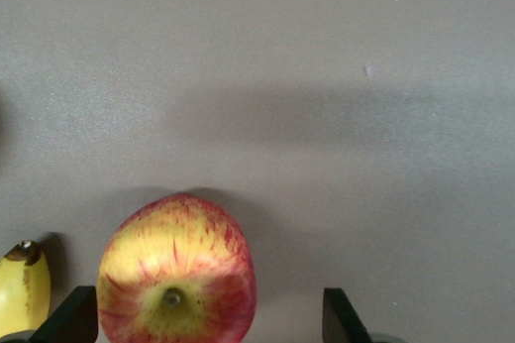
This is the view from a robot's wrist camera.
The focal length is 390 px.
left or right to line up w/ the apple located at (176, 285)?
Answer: left
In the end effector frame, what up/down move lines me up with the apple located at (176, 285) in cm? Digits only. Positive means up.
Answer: 1.5
